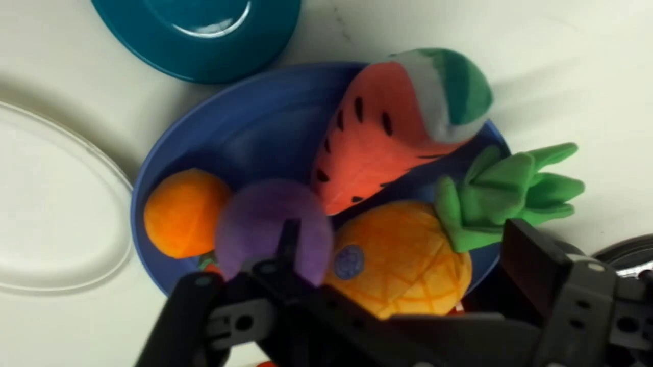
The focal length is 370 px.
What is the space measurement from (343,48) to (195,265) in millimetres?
198

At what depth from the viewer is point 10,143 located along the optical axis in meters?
0.22

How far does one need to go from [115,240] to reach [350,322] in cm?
24.8

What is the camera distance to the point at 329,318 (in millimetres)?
87

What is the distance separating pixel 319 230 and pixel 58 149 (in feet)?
0.56

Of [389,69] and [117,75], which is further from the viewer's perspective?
[117,75]

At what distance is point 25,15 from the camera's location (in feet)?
0.61

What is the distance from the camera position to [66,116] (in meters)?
0.22

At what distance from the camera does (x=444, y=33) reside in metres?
0.21

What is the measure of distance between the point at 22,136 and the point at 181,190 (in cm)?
10.2

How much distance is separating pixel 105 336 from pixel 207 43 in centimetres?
30.8

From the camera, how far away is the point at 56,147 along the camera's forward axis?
228mm

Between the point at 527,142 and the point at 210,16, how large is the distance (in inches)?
8.47

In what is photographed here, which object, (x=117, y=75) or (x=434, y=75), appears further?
(x=117, y=75)

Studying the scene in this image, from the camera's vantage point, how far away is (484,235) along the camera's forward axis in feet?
0.68

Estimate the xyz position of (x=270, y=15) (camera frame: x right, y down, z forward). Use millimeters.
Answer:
(-29, -84, 187)

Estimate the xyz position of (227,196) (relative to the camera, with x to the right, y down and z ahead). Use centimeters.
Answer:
(-6.2, 0.8, 23.1)

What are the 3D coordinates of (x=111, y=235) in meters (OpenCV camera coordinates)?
(-0.157, 0.037, 0.272)

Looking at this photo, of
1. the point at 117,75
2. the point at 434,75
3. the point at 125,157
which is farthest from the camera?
the point at 125,157

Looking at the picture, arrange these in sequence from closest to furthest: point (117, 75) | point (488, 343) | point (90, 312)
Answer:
point (488, 343) → point (117, 75) → point (90, 312)

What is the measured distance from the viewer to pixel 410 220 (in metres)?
0.23

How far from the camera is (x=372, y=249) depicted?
224mm

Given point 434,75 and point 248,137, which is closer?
point 434,75
